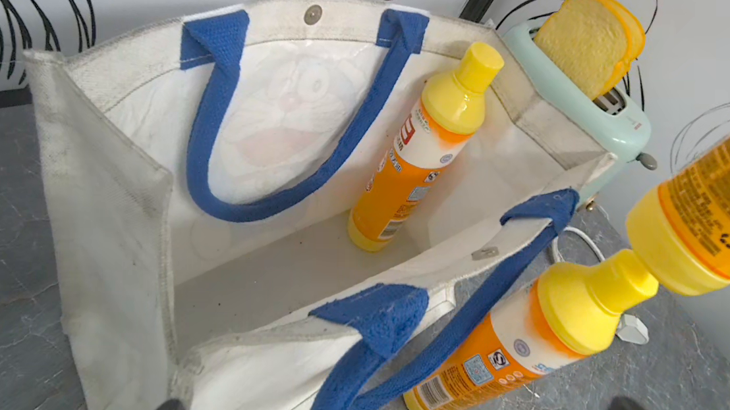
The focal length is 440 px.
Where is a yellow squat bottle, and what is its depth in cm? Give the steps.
Position in the image: (446, 116)
Endpoints: (398, 130), (450, 162)
Span in pixels = √((450 - 398)² + (162 - 130)²) = 61 px
Actual span ≈ 5.0 cm
Depth = focal length · actual span / span in pixels = 440 · 5.0 / 61 = 36.1 cm
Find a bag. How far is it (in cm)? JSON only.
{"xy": [143, 166], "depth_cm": 15.8}
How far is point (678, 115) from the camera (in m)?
0.656
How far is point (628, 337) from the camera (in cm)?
55.6
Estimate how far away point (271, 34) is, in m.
0.273
